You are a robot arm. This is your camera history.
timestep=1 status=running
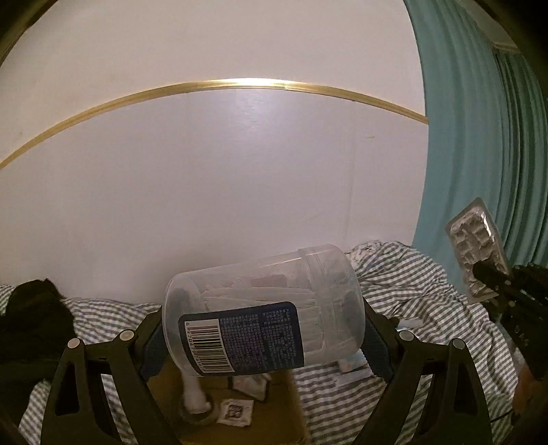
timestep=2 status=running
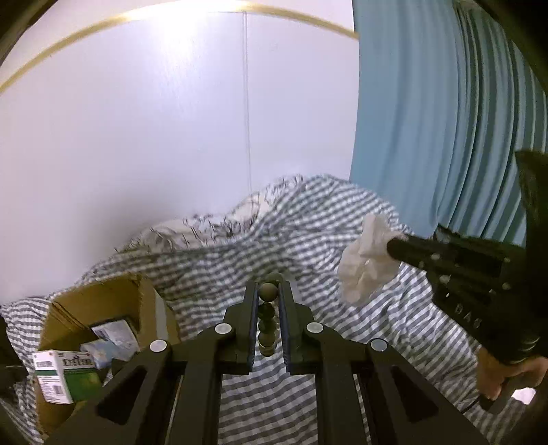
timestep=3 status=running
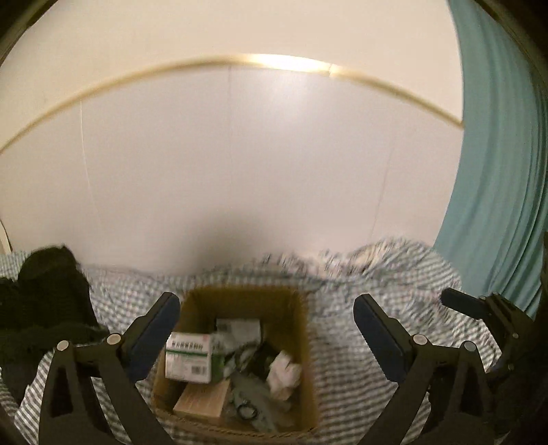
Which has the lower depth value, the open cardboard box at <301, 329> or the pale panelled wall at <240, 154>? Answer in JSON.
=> {"answer": "open cardboard box"}
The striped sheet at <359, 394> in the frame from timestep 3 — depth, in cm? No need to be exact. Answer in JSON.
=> {"answer_cm": 31}
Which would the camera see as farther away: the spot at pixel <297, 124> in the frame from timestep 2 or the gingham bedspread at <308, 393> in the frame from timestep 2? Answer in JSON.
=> {"answer": "spot at pixel <297, 124> in the frame from timestep 2"}
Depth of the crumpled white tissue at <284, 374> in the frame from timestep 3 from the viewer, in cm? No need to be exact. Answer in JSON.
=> {"answer_cm": 31}
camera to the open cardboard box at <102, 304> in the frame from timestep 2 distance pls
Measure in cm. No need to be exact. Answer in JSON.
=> {"answer_cm": 28}
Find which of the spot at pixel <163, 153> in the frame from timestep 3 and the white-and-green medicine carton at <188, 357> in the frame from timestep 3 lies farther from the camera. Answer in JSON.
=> {"answer": "spot at pixel <163, 153> in the frame from timestep 3"}
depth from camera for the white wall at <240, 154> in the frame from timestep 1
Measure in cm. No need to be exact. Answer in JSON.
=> {"answer_cm": 46}
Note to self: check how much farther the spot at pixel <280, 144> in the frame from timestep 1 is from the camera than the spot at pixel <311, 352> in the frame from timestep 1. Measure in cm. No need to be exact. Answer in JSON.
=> {"answer_cm": 39}
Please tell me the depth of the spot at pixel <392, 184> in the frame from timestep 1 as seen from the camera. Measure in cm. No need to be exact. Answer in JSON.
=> {"answer_cm": 57}
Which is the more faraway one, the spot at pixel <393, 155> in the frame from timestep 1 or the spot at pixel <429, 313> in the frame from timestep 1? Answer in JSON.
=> {"answer": "spot at pixel <393, 155> in the frame from timestep 1"}
